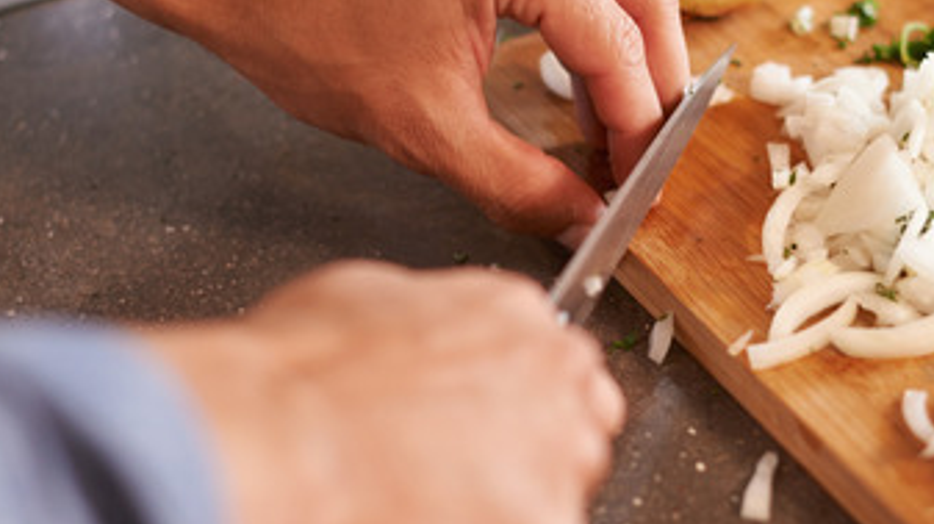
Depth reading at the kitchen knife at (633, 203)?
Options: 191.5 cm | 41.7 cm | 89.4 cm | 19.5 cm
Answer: 89.4 cm
